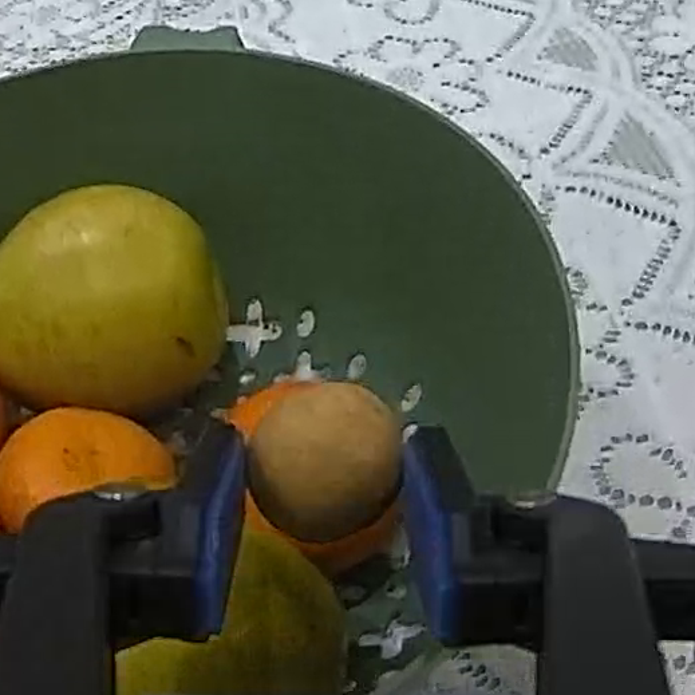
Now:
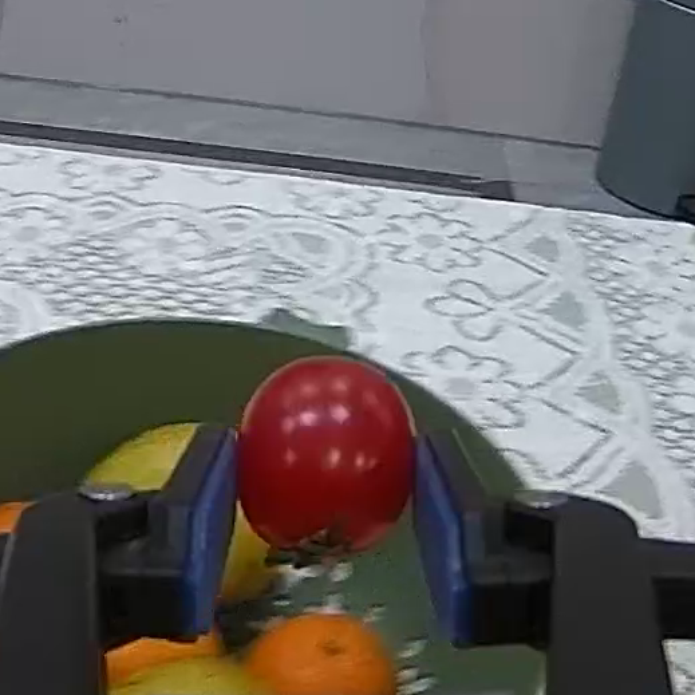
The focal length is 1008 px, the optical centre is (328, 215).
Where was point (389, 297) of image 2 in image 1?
[305, 2]
